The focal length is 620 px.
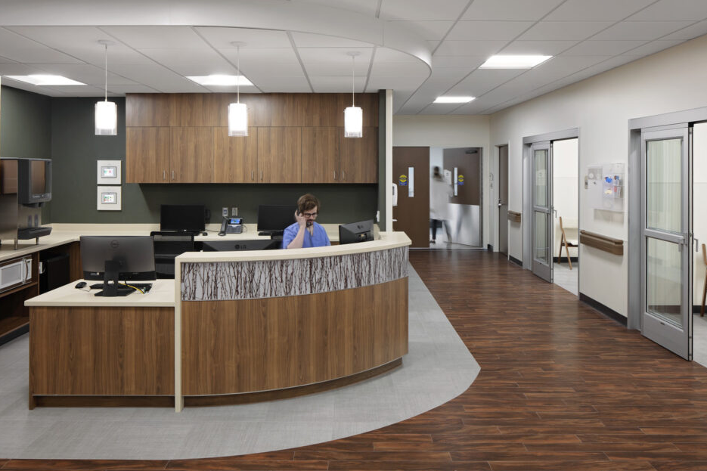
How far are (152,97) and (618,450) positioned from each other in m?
6.26

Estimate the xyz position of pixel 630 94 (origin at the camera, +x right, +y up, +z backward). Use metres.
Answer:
(2.70, 1.37, -6.05)

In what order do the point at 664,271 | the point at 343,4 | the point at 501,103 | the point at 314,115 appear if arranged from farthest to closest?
the point at 501,103, the point at 314,115, the point at 664,271, the point at 343,4

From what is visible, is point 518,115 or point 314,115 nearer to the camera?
point 314,115

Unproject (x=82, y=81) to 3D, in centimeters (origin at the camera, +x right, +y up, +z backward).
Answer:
(-285, 163, -645)

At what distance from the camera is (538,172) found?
9.34 meters

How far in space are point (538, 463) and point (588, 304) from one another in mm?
4464

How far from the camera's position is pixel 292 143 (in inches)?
292

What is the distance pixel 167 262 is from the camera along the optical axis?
23.1ft

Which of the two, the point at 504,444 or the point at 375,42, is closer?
the point at 504,444

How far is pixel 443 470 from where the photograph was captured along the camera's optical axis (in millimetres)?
3166

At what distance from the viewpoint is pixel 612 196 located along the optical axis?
6.47 meters

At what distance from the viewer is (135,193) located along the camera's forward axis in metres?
7.92

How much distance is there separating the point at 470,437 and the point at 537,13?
9.38 feet

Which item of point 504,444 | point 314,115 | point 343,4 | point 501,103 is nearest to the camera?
point 504,444

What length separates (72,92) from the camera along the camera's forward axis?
24.1ft

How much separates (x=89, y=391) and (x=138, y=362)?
0.38 m

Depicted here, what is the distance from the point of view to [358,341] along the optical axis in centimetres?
438

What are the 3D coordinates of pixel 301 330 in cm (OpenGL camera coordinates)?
(-35, -63, -410)

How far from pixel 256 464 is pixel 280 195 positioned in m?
5.02

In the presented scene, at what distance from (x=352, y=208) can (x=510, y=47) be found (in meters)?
3.20

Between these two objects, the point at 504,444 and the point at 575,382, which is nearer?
the point at 504,444

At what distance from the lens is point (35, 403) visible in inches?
156
